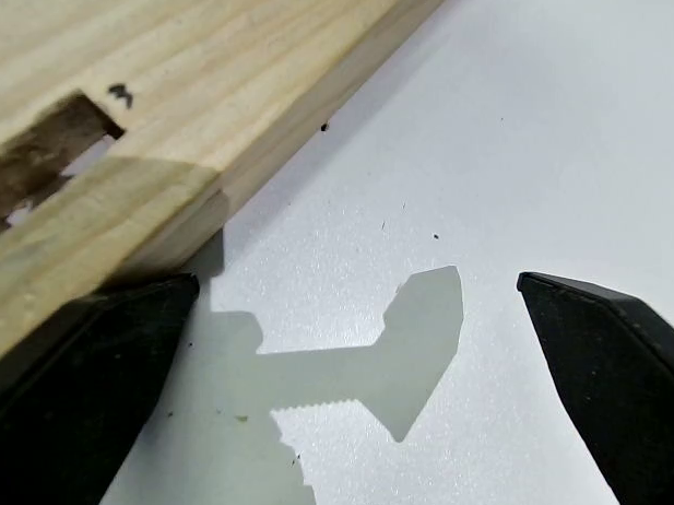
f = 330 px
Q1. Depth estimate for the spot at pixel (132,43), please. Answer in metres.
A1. ~0.084 metres

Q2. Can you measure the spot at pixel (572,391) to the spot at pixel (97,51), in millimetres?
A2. ~136 millimetres

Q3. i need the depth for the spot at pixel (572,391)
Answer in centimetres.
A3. ~7.2 centimetres

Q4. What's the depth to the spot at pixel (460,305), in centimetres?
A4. ~12.0 centimetres

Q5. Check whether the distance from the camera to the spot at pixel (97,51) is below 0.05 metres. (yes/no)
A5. no

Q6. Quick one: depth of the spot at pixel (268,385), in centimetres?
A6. ~10.1 centimetres

